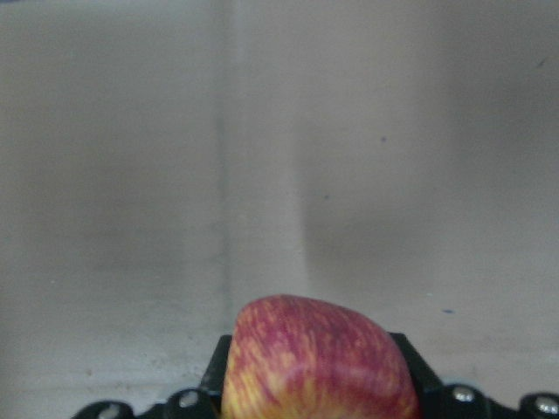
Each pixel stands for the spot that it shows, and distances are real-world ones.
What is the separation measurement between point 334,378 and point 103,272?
0.169m

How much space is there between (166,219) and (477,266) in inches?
7.13

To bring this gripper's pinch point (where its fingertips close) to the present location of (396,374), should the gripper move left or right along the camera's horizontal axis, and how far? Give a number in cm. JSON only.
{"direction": "right", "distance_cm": 2.2}

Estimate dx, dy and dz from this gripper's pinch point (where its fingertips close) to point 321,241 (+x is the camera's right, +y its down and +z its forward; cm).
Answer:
(1.1, -4.0, 7.2)

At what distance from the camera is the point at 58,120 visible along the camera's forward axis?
232 mm

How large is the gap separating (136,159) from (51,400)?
5.94 inches

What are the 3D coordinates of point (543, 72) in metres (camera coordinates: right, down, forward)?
(0.150, -0.079, 0.229)

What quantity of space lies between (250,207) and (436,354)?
5.42 inches

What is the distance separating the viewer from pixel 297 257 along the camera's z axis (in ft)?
0.765

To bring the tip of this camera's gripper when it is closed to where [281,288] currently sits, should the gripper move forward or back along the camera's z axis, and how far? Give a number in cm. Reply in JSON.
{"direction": "forward", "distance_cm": 7.4}

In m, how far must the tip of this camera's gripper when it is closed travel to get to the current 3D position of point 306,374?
0.049

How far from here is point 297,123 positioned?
23.1 cm

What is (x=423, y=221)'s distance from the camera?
0.763 ft

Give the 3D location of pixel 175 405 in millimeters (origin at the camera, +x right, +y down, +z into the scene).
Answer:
(-28, 51, 107)

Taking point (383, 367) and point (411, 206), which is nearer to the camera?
point (383, 367)

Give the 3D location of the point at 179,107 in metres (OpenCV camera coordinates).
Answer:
(-0.058, -0.059, 0.231)

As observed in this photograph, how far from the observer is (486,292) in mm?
234

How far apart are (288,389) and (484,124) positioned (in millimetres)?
192

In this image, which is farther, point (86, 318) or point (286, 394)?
point (86, 318)

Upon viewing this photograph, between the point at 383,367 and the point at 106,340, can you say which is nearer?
the point at 383,367

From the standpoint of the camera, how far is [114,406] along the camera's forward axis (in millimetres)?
105

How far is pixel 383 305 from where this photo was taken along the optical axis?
234 millimetres

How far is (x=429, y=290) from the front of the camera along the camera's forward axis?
0.234 metres

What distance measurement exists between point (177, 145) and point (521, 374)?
0.240 m

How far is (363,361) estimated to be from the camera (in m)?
0.117
